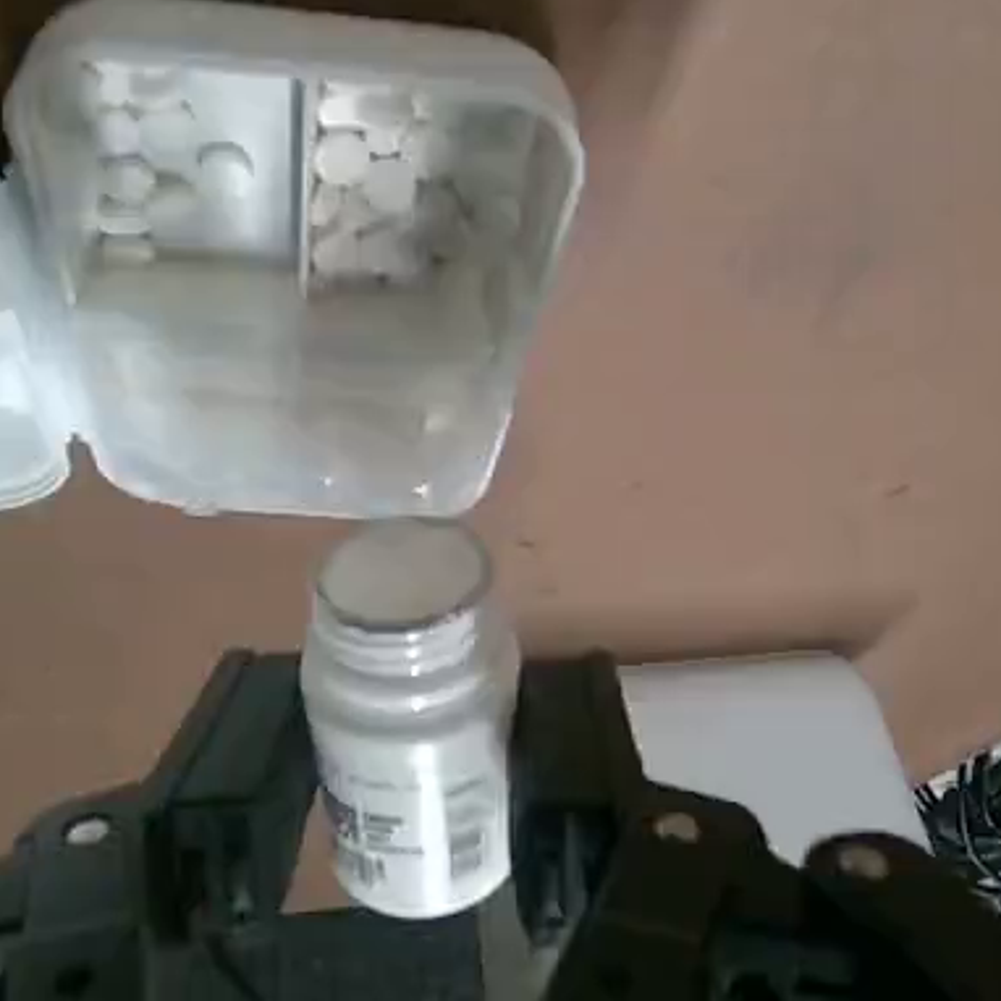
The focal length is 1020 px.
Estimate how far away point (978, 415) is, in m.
0.250
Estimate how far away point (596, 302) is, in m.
0.195
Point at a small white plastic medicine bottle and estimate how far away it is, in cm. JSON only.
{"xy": [412, 659], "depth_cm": 11.9}
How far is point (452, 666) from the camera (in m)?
0.121
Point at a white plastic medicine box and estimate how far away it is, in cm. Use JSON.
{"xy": [255, 265], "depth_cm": 15.8}
